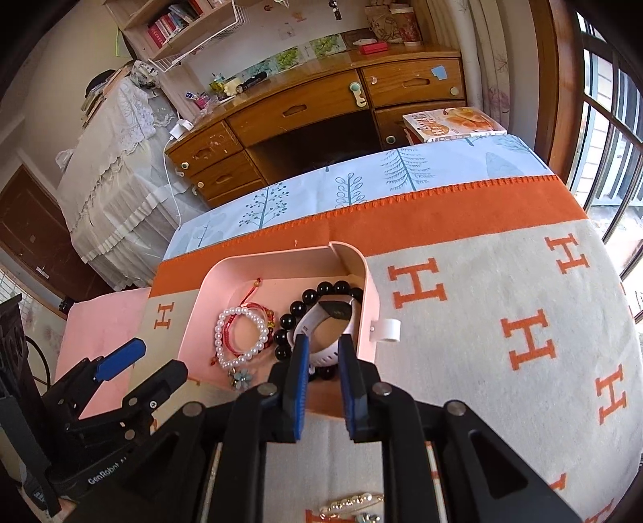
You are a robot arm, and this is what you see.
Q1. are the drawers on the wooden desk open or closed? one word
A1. closed

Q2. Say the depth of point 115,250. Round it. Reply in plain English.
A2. The picture puts point 115,250 at a depth of 1.20 meters.

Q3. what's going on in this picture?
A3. black gripper jaws with blue pads are reaching toward a pink tray of bracelets and a light-coloured wristband on a cloth with an orange h pattern, with a wooden desk and a bed in the background.

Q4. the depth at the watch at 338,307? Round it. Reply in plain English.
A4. The distance from the camera to the watch at 338,307 is 0.19 meters.

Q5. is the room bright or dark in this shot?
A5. it's fairly bright, with daylight coming in from the right side.

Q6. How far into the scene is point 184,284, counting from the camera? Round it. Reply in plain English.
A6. Seen from the camera, point 184,284 lies at a depth of 0.33 meters.

